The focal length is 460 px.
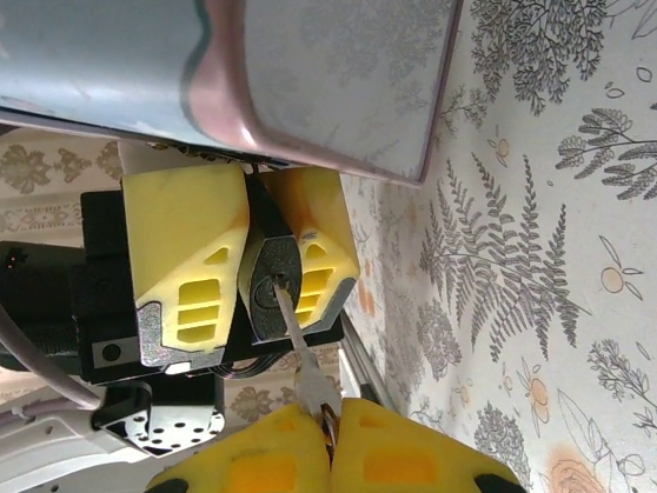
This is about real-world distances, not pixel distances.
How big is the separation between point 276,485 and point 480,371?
7.39 inches

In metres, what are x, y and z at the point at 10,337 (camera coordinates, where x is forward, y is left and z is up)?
(0.167, 0.118, -0.034)

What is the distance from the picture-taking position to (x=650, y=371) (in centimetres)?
12.7

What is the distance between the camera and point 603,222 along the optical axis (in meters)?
0.139

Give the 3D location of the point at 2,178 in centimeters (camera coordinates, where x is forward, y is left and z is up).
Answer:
(63.8, 45.9, 9.6)

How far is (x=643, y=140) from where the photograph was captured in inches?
4.76

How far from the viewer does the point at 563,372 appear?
0.167m

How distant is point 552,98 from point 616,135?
0.032 m

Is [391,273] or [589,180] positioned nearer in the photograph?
[589,180]

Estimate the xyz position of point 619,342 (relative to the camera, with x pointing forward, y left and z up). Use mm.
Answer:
(137, -88, -29)

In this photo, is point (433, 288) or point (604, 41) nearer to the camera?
point (604, 41)

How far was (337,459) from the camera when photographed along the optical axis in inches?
2.68

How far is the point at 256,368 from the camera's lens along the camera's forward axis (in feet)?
0.673

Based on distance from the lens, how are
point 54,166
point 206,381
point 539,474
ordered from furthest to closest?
point 54,166
point 206,381
point 539,474

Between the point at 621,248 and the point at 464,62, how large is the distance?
4.70 inches

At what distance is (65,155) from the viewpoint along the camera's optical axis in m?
0.645

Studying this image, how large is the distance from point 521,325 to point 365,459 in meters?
0.144

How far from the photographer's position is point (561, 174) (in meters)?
0.155

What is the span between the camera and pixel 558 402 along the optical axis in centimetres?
17.2

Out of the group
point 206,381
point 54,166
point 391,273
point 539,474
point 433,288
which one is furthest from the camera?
point 54,166

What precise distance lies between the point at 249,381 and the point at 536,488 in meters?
0.627

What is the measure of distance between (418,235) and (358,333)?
292 millimetres

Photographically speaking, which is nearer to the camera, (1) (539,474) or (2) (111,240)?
(2) (111,240)
